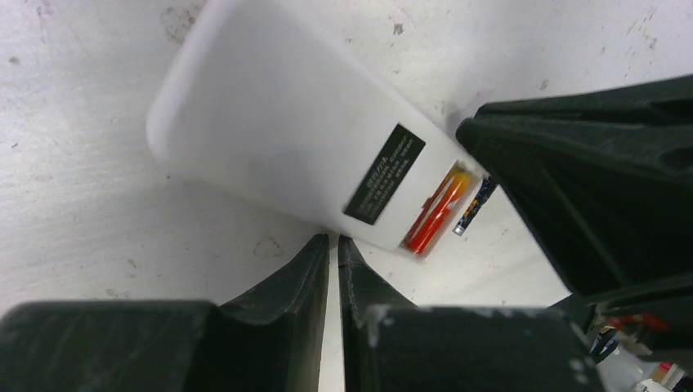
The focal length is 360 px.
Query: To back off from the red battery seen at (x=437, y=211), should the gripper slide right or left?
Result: left
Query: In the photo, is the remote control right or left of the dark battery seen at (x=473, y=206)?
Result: left
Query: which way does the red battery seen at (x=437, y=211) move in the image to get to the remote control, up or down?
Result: up
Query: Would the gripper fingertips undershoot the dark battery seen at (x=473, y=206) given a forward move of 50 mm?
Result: No
